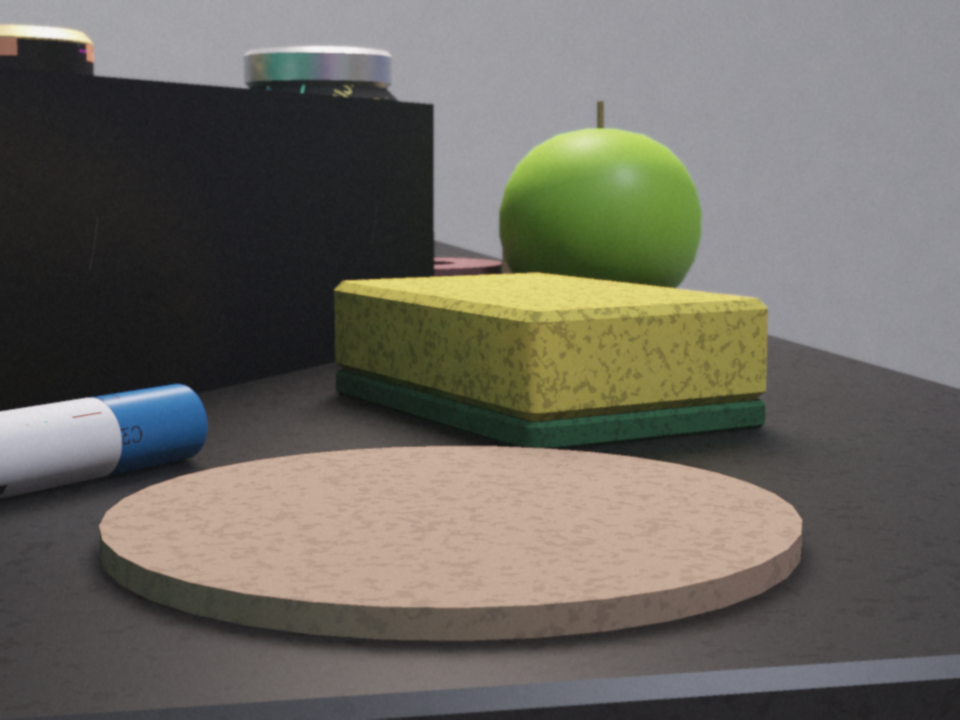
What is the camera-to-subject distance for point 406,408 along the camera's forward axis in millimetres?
338

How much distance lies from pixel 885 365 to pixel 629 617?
408.5cm

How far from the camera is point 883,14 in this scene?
397.6 cm

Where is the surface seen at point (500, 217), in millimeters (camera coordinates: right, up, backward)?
(7, 52, -553)

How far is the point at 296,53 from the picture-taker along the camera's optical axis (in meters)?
0.61

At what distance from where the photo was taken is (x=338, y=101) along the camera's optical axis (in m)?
0.43

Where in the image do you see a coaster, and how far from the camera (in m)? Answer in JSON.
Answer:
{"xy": [450, 542], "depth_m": 0.208}

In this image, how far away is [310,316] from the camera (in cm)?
41.9

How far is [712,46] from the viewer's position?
12.090ft

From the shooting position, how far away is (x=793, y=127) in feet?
12.64

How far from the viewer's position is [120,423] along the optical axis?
26.7 centimetres

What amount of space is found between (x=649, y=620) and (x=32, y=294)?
18.0cm

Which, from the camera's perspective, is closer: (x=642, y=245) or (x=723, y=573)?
(x=723, y=573)

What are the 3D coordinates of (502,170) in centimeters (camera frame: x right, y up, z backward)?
(5.1, 42.6, -340.5)

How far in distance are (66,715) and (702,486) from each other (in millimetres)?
121

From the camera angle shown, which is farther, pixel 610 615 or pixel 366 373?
pixel 366 373

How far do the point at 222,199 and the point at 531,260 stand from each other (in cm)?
18.0

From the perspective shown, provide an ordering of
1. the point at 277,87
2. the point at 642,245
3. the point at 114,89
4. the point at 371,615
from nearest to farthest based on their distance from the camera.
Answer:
the point at 371,615 < the point at 114,89 < the point at 642,245 < the point at 277,87
